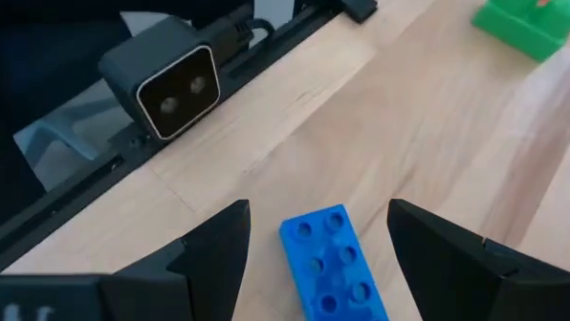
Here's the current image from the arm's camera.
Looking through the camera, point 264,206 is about 6.5 inches away.
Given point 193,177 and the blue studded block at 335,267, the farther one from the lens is point 193,177.
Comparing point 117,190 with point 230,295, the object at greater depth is point 117,190.
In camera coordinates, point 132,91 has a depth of 5.0 inches.
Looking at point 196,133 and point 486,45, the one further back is point 486,45.
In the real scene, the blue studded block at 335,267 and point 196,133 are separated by 4.2 inches, point to point.
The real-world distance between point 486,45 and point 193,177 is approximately 9.4 inches.
